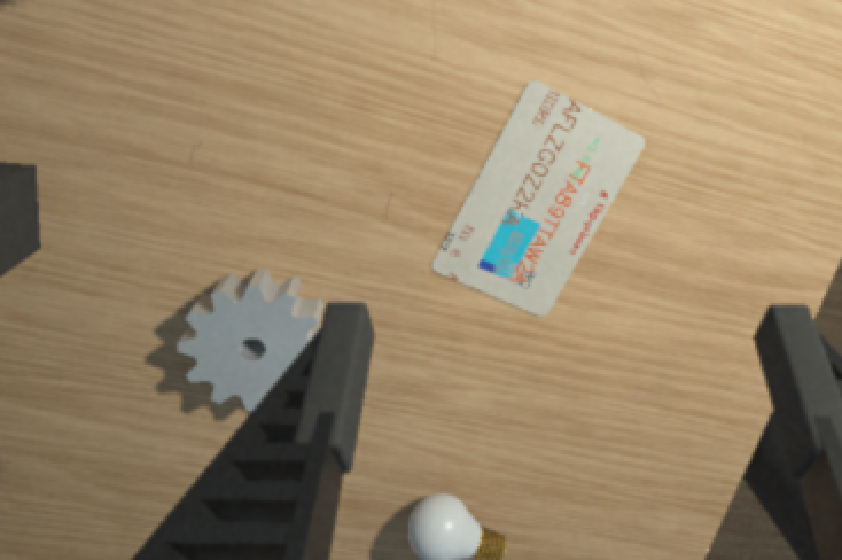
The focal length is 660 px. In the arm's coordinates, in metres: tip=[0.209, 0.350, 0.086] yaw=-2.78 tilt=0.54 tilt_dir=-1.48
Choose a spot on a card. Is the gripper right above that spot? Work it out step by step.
Card: at (538, 200)
Going straight down, the gripper lands at: (490, 165)
Gap right in the picture ≈ 0.019 m
Gap up in the picture ≈ -0.015 m
Picture right, in the arm's axes = (cos(yaw), sin(yaw)) = (cos(-2.78), sin(-2.78)) = (-0.935, -0.354)
Picture up, in the arm's axes = (-sin(yaw), cos(yaw)) = (0.354, -0.935)
Move = gap right * picture right + gap up * picture up = 0.019 * (-0.935, -0.354) + (-0.015) * (0.354, -0.935) = (-0.023, 0.007) m
New position = tip + move = (0.209, 0.350) + (-0.023, 0.007) = (0.186, 0.357) m
Length of the move = sqrt((-0.023)^2 + 0.007^2) = 0.024 m
Lined up (within 0.02 m)? 0.024 >= 0.02, so no
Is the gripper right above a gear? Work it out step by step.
Gear: at (242, 320)
Going straight down, the gripper lands at: (490, 165)
Gap right in the picture ≈ -0.094 m
Gap up in the picture ≈ -0.051 m
Picture right, in the arm's axes = (cos(yaw), sin(yaw)) = (cos(-2.78), sin(-2.78)) = (-0.935, -0.354)
Picture up, in the arm's axes = (-sin(yaw), cos(yaw)) = (0.354, -0.935)
Move = gap right * picture right + gap up * picture up = -0.094 * (-0.935, -0.354) + (-0.051) * (0.354, -0.935) = (0.070, 0.081) m
New position = tip + move = (0.209, 0.350) + (0.070, 0.081) = (0.279, 0.431) m
Length of the move = sqrt(0.070^2 + 0.081^2) = 0.107 m
Lined up (within 0.02 m)? 0.107 >= 0.02, so no
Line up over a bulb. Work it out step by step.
Bulb: at (453, 533)
Going straight down, the gripper lands at: (490, 165)
Gap right in the picture ≈ -0.020 m
Gap up in the picture ≈ -0.151 m
Picture right, in the arm's axes = (cos(yaw), sin(yaw)) = (cos(-2.78), sin(-2.78)) = (-0.935, -0.354)
Picture up, in the arm's axes = (-sin(yaw), cos(yaw)) = (0.354, -0.935)
Move = gap right * picture right + gap up * picture up = -0.020 * (-0.935, -0.354) + (-0.151) * (0.354, -0.935) = (-0.035, 0.148) m
New position = tip + move = (0.209, 0.350) + (-0.035, 0.148) = (0.174, 0.498) m
Length of the move = sqrt((-0.035)^2 + 0.148^2) = 0.152 m
Lined up already (within 0.02 m)? 0.152 >= 0.02, so no
